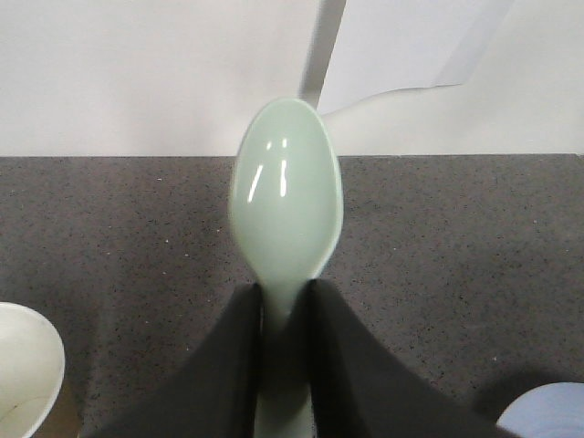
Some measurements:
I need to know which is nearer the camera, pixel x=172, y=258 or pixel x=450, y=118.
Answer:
Pixel x=172, y=258 is nearer the lens.
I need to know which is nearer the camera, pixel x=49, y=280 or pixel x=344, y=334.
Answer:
Pixel x=344, y=334 is nearer the lens.
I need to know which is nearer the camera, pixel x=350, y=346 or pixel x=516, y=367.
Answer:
Pixel x=350, y=346 is nearer the lens.
